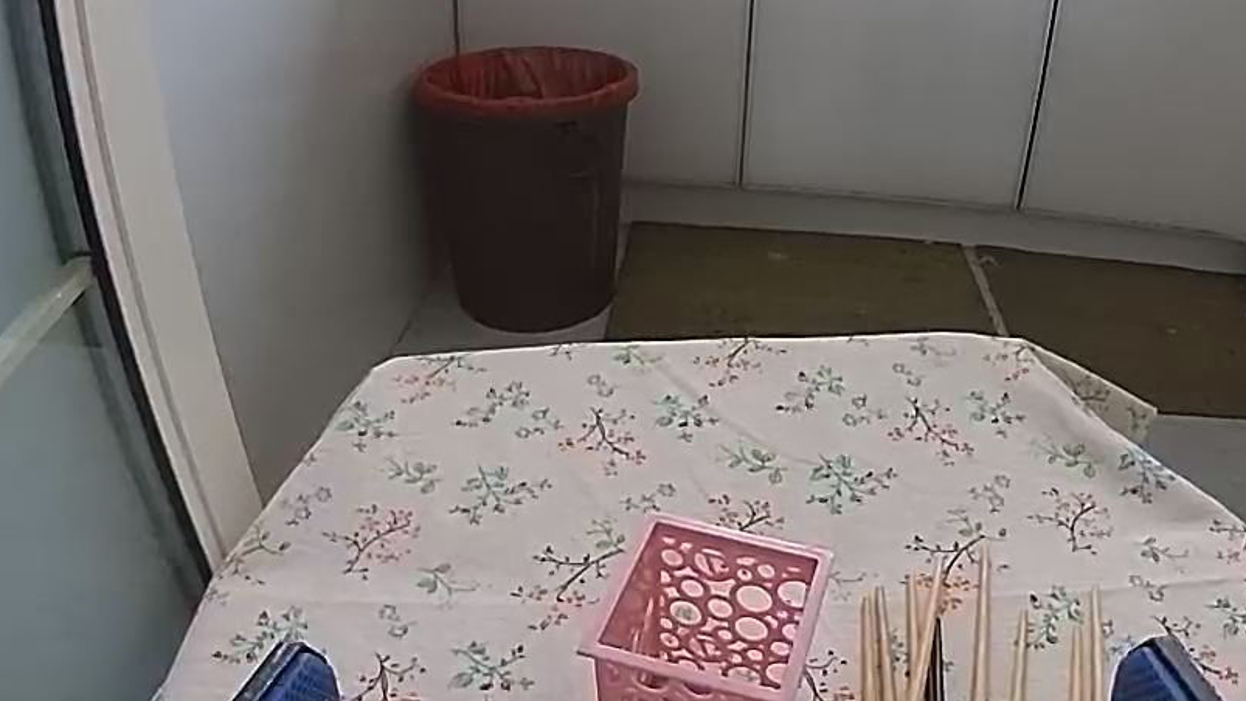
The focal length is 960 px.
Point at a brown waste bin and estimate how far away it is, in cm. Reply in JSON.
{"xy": [519, 127], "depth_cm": 98.8}
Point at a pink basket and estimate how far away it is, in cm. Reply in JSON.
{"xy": [709, 618], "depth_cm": 40.3}
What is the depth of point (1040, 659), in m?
0.453
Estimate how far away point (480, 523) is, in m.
0.515
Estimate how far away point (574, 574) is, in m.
0.490
